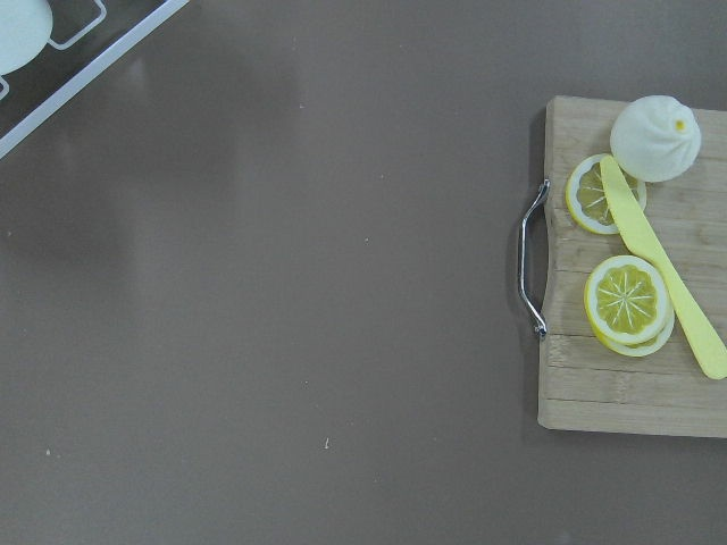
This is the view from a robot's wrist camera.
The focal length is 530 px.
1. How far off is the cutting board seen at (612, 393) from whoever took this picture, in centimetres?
36.5cm
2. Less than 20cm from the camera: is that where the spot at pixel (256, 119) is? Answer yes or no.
no
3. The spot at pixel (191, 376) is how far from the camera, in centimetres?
36.3cm
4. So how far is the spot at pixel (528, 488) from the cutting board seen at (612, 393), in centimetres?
8.8cm
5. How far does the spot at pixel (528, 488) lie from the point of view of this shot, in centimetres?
36.9cm
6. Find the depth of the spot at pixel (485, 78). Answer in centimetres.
39.9cm
